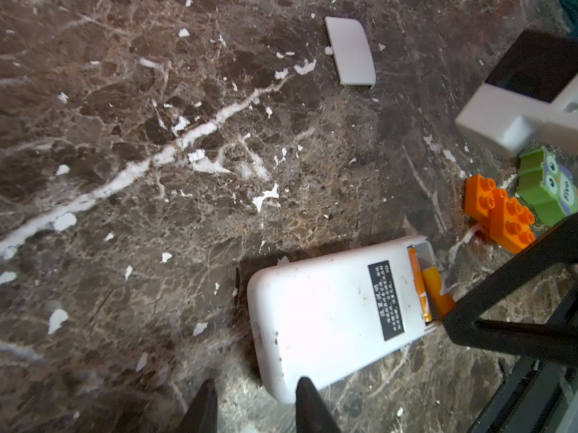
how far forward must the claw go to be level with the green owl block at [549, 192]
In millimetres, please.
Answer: About 174 millimetres.
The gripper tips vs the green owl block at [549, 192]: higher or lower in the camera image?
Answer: In the camera image, the gripper tips appear lower than the green owl block at [549, 192].
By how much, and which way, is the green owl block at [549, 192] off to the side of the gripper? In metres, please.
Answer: My estimate is 0.271 metres to the right.
